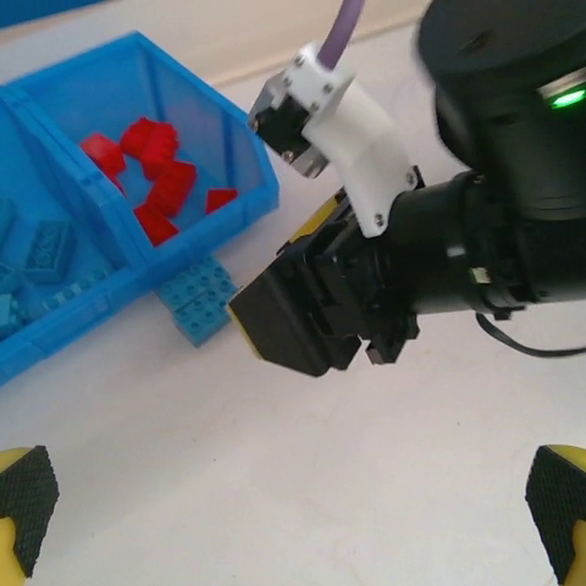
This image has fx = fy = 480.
Give the lateral move that would center the gripper on the blue brick @ (50, 253).
Options: left 22.7 cm | right 22.7 cm
-> left 22.7 cm
How far in the gripper's pointing direction does the blue brick @ (50, 253) lie beyond the fingertips?
Options: 36.4 cm | 127.3 cm | 68.0 cm
-> 36.4 cm
